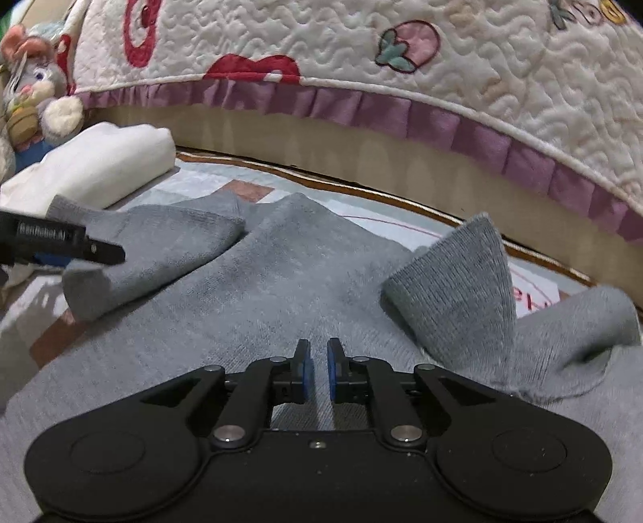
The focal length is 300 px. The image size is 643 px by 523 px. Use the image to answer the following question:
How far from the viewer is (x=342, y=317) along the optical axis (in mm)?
201

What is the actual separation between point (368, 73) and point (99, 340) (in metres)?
0.377

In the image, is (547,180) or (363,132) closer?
(547,180)

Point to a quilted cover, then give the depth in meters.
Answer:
(402, 81), 0.269 meters

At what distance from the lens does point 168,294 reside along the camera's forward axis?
0.705 feet

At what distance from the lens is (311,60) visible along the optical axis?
29.8 centimetres

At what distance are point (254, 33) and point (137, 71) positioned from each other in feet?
1.075

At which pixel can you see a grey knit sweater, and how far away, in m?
[281,274], 0.237 m

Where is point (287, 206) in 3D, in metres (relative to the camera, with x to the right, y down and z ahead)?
(-0.025, -0.068, 0.269)

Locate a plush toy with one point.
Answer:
(36, 101)

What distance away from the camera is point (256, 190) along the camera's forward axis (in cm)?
36.7

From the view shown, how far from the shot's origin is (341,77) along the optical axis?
0.298m

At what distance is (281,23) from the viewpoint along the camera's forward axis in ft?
0.907

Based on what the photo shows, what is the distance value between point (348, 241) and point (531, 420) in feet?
0.713

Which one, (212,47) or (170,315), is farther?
(212,47)

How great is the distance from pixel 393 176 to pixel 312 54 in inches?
7.46

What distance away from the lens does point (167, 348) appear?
0.188m

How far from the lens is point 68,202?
25.3 centimetres

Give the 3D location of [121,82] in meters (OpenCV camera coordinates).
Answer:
(-0.438, -0.448, 0.461)

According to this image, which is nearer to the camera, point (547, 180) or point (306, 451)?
point (306, 451)
